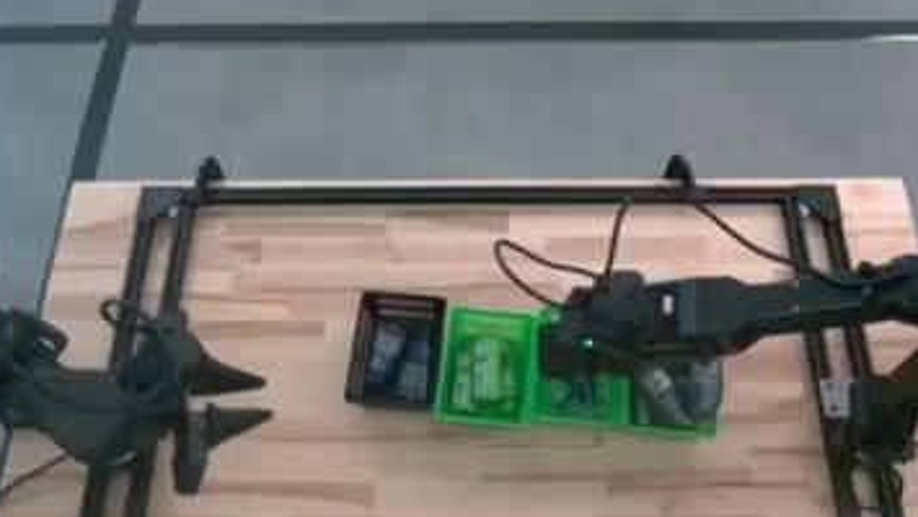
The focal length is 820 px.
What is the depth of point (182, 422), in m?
0.752
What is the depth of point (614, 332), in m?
0.808
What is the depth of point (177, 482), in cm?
71.4
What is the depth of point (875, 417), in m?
0.888
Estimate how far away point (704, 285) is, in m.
0.778
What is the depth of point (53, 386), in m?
0.633
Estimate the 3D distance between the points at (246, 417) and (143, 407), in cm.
9.5
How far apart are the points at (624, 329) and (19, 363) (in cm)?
54.4
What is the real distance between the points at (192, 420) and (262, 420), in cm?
7.6
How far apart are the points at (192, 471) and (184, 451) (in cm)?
1.9
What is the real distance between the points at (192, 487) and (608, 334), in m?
0.411
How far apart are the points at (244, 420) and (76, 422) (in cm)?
16.9
